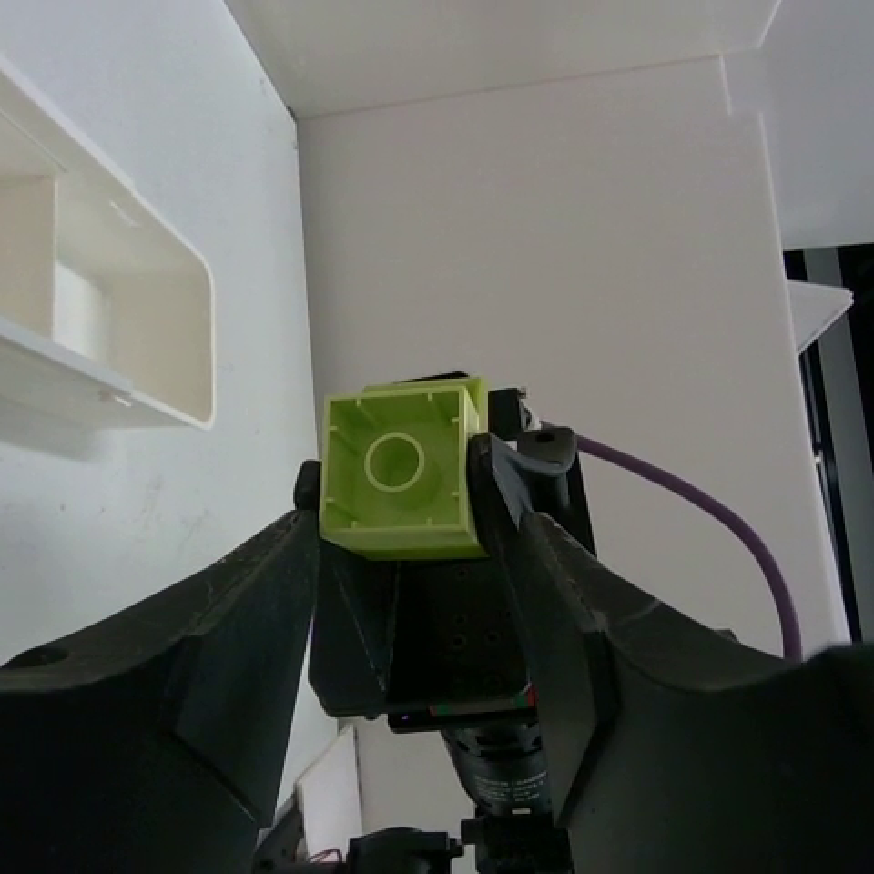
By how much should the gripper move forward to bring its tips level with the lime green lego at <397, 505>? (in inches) Approximately 0.3 in.
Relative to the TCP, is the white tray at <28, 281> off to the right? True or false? False.
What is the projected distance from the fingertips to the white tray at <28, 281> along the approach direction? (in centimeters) Approximately 15.0 cm.
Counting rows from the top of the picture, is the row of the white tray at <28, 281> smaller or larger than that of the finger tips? Smaller.
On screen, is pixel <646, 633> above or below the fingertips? Below.
